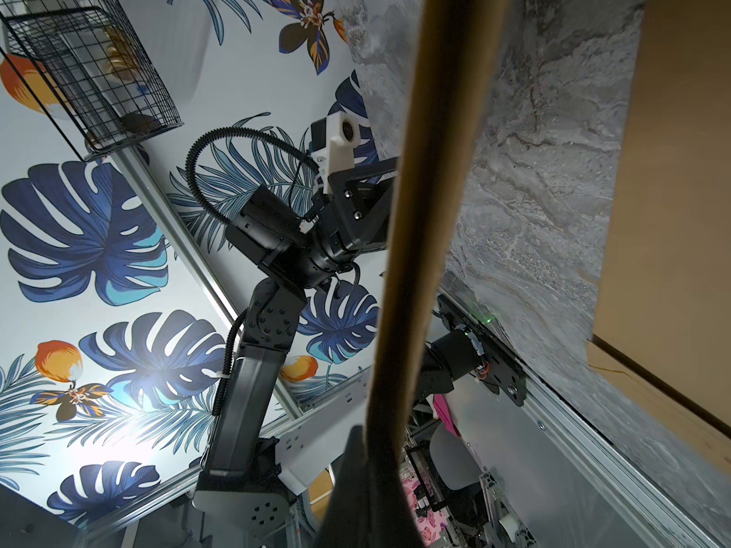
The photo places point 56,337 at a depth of 564 mm.
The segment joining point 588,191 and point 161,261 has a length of 642 mm.
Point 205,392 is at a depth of 706 mm.
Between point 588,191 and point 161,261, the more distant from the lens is point 161,261.
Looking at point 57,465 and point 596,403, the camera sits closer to point 596,403.
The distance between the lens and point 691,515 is 236 mm.
